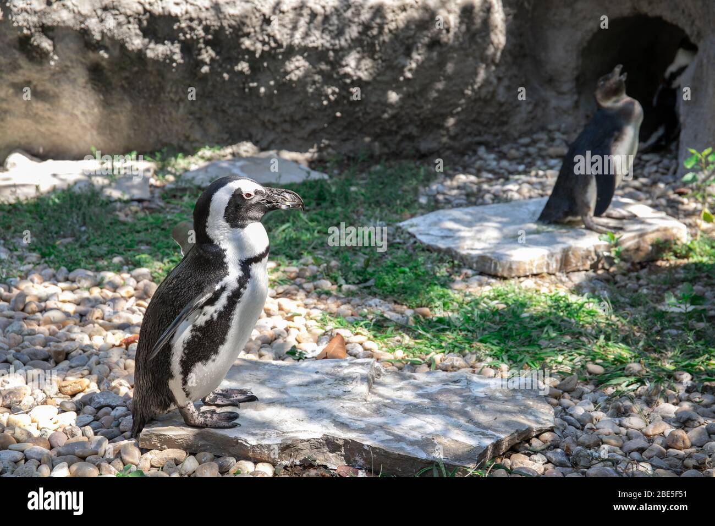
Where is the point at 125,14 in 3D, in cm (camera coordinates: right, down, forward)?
(-219, -235, 661)

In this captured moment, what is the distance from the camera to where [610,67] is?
828 cm

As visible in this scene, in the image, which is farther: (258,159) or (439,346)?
(258,159)

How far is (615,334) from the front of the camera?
13.5ft

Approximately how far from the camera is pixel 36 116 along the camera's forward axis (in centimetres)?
691

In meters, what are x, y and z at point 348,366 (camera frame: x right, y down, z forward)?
(-0.04, 0.51, 3.44)

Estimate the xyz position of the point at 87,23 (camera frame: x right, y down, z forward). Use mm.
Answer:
(-2523, -2240, 6543)

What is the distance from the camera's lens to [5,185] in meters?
6.17

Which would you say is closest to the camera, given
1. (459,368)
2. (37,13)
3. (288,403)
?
(288,403)

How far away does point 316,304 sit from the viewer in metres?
4.61

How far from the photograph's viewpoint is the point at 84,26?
21.5 feet

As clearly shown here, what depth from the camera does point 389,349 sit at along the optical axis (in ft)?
13.1

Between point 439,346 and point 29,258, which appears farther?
point 29,258

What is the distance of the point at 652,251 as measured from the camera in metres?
5.36

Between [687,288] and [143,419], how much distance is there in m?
3.18

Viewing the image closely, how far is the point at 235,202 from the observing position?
105 inches

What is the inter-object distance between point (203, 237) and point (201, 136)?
491 centimetres

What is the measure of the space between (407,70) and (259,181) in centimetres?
199

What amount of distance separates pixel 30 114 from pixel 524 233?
4901 mm

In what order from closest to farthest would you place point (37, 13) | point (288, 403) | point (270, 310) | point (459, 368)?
point (288, 403) < point (459, 368) < point (270, 310) < point (37, 13)

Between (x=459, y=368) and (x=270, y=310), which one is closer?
(x=459, y=368)

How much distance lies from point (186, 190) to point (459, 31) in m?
3.21
